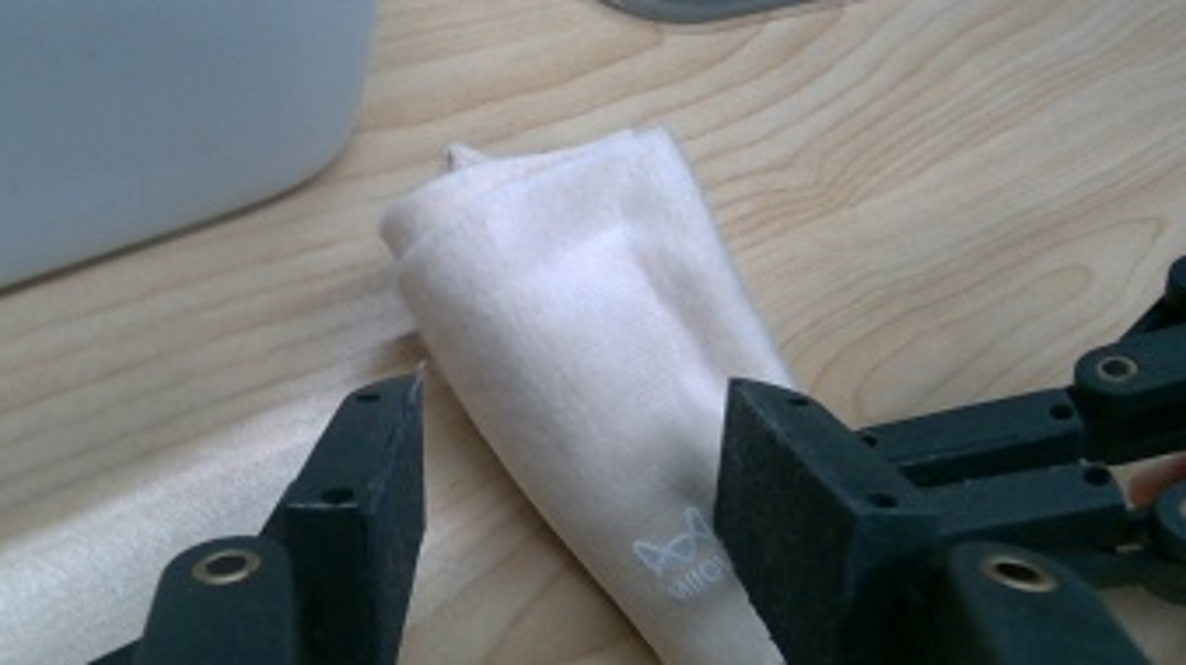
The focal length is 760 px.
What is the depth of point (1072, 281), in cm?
20.2
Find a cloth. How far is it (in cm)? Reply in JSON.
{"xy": [589, 323], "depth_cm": 10.0}
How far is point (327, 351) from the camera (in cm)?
13.8
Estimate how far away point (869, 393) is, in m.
0.163
